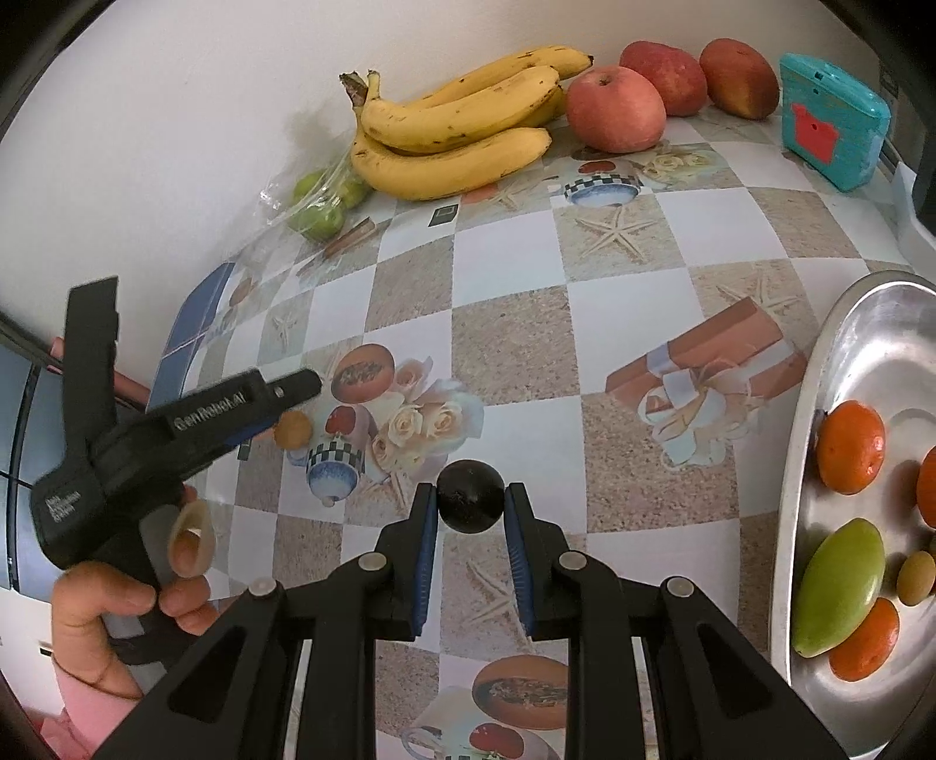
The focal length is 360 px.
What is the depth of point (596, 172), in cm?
19.4
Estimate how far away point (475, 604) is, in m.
0.144
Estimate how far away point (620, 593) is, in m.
0.064
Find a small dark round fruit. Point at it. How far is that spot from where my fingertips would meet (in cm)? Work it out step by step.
Where the fingertips would meet: pixel (469, 500), depth: about 12.9 cm
Small dark round fruit: pixel (471, 496), depth: about 11.5 cm
Forward = object depth - fingertip depth = 11.5 - 12.9 = -1.4 cm
Right of the fingertips: about 0.1 cm
Down from the fingertips: about -0.6 cm
Total distance = sqrt(forward^2 + right^2 + down^2) = sqrt((-1.4)^2 + 0.1^2 + (-0.6)^2) = 1.5 cm
